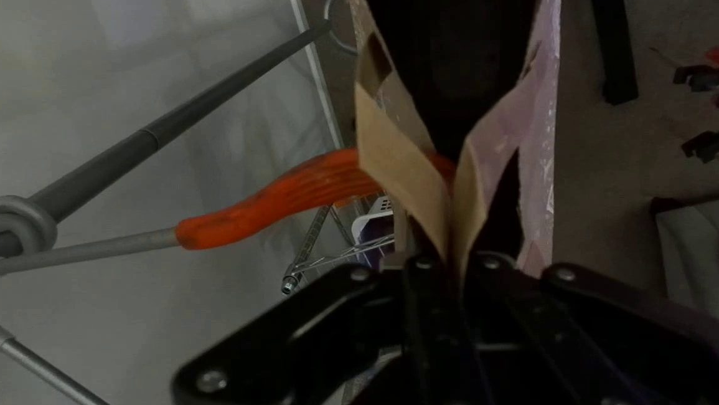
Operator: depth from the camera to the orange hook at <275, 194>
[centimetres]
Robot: The orange hook at <275, 194> appears at a camera distance of 19.7 centimetres.
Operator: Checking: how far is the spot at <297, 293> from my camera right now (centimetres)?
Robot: The spot at <297, 293> appears at a camera distance of 11.4 centimetres.
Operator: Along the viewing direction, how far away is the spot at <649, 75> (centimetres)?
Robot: The spot at <649, 75> appears at a camera distance of 138.5 centimetres.
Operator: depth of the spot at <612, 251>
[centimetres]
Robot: The depth of the spot at <612, 251> is 168.1 centimetres.
